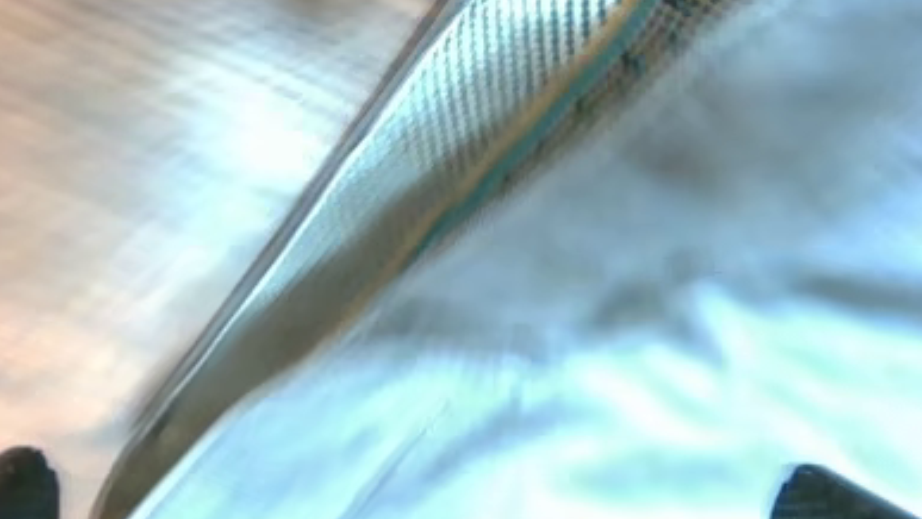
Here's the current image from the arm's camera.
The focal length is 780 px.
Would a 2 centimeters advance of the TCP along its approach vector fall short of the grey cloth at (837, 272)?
yep

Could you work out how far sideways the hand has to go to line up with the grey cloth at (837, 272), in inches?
right 2.8 inches

